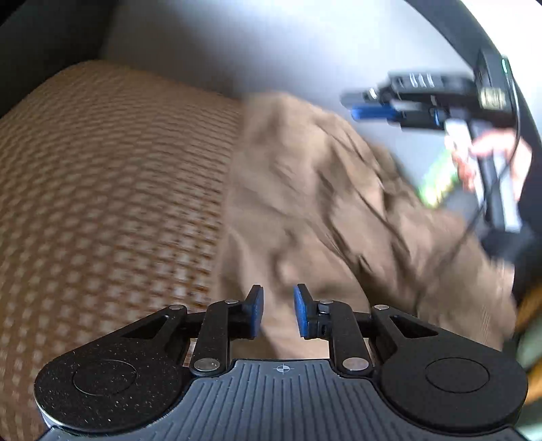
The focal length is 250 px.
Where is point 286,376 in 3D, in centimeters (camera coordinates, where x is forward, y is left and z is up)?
(5.4, -0.3, -3.6)

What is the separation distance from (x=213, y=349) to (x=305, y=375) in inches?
1.06

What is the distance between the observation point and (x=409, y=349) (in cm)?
5.9

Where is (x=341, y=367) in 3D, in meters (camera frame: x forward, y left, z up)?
(0.056, -0.017, -0.036)

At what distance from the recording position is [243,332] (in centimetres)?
9.6

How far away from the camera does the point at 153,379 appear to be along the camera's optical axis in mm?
48

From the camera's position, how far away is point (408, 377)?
48mm

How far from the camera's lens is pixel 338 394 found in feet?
0.155

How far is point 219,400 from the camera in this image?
0.150 ft

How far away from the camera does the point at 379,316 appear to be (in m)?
0.083

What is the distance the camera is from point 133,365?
5.1 cm

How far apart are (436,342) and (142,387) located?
82mm

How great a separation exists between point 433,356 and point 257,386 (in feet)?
0.158

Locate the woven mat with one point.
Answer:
(111, 176)
